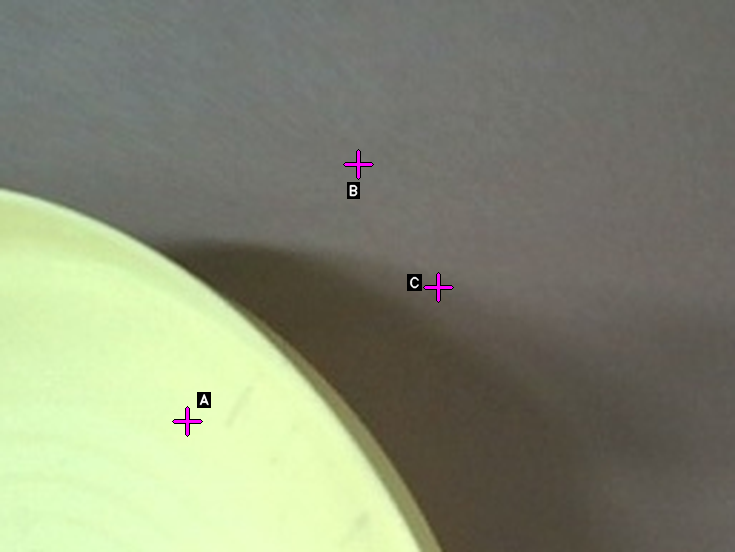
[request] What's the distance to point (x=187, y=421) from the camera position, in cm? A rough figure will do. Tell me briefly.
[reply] It's about 18 cm away.
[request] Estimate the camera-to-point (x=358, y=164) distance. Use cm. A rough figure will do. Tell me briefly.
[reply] Roughly 22 cm.
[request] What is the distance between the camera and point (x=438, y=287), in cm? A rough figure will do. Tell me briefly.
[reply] That's 22 cm.
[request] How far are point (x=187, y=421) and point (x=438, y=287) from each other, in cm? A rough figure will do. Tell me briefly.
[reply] Straight line: 6 cm.
